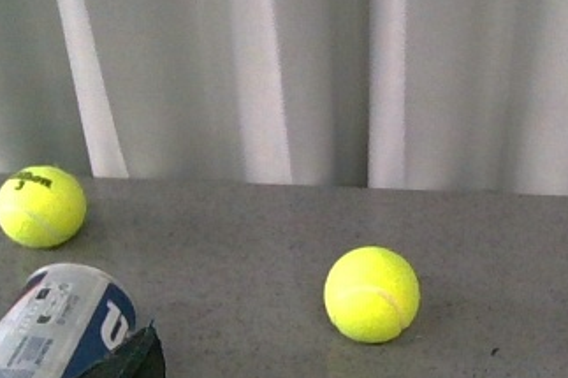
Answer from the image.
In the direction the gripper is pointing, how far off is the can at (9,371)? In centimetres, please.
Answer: It's 20.2 centimetres.
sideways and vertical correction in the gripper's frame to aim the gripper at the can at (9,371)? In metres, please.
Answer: It's 0.214 metres left and 0.203 metres down in the gripper's frame.
